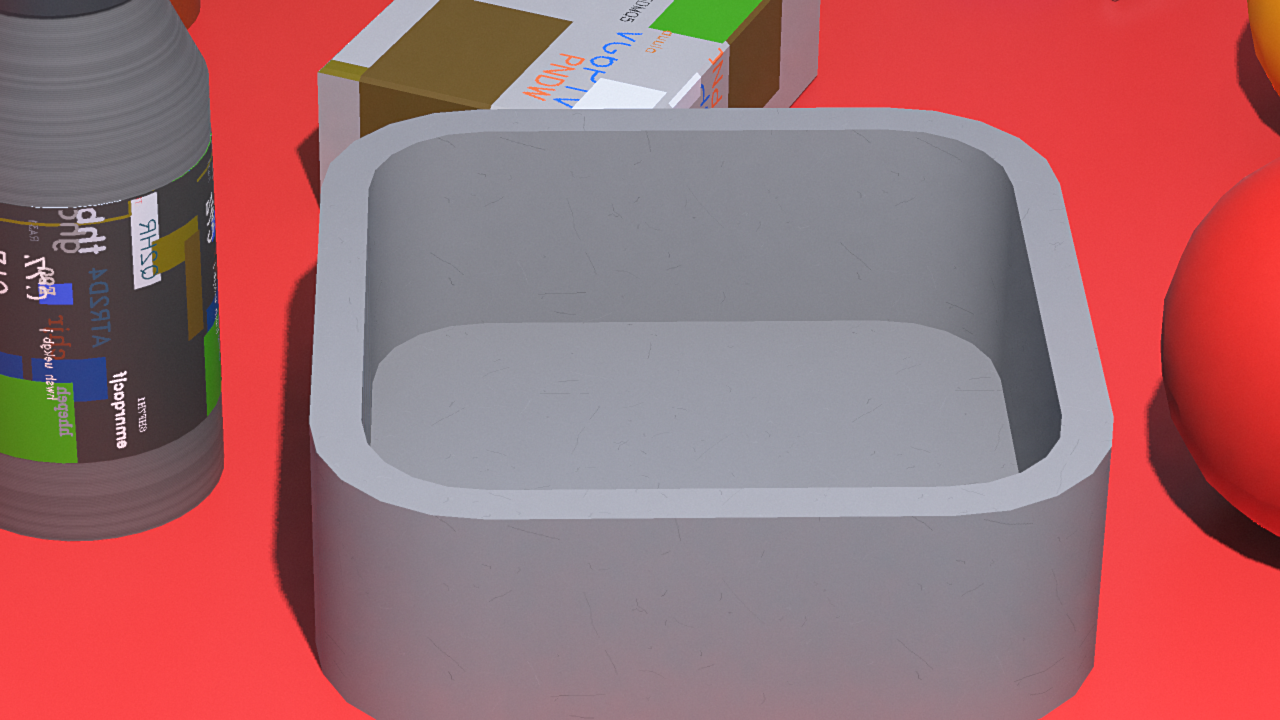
Between point (x=710, y=545) and the tray at (x=703, y=373), the lens is nearest to point (x=710, y=545).
For point (x=697, y=35) versus point (x=789, y=588), the deeper object is point (x=697, y=35).
The z-distance from the camera to point (x=756, y=125) is 768 millimeters.
From where the picture was taken, point (x=16, y=314) is about 710 millimeters away.
From where the picture was taken, point (x=420, y=173) is about 765 millimeters away.
As the crow flies, the tray at (x=703, y=373) to point (x=789, y=588) is 104 millimeters.
